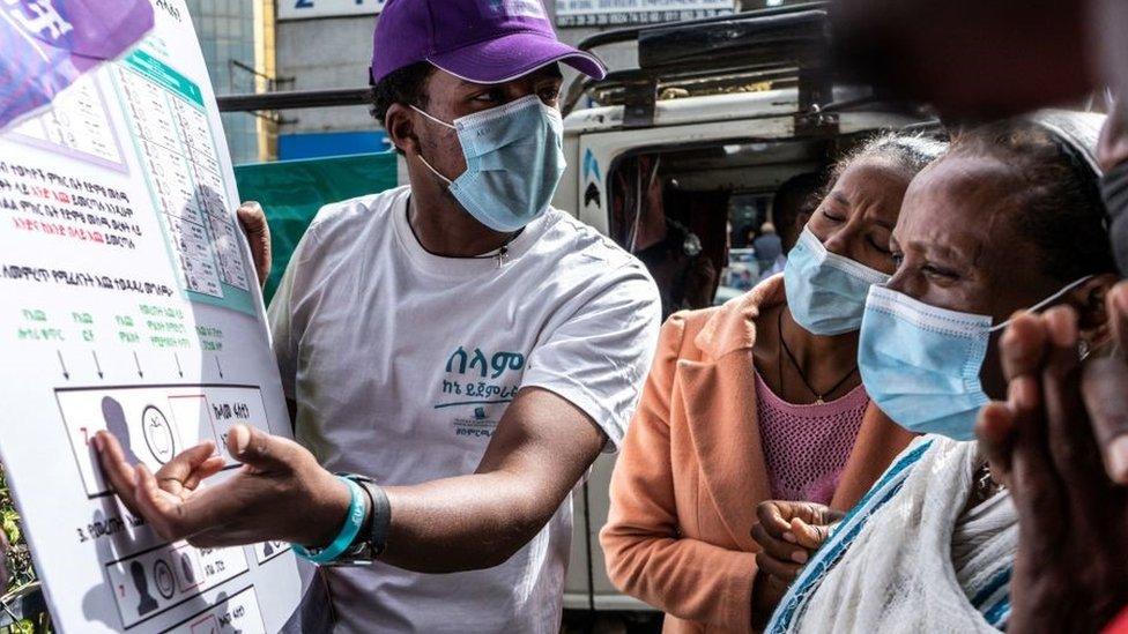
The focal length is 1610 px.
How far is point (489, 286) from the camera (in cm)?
139.5
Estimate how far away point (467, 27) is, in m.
1.437
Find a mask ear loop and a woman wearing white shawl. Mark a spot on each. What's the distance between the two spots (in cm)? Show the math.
Mask ear loop: at (1046, 300), depth ~ 116.3 cm
Woman wearing white shawl: at (948, 374), depth ~ 123.1 cm
Gap in the image plane ~ 7.8 cm
Depth gap = 123.1 - 116.3 = 6.8 cm
Distance = sqrt(gap in the image plane**2 + depth gap**2) = sqrt(7.8**2 + 6.8**2) = 10.3 cm
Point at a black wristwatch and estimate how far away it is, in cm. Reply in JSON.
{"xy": [371, 526], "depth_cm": 111.3}
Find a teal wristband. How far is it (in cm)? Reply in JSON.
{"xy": [344, 532], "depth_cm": 109.6}
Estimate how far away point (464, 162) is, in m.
1.475
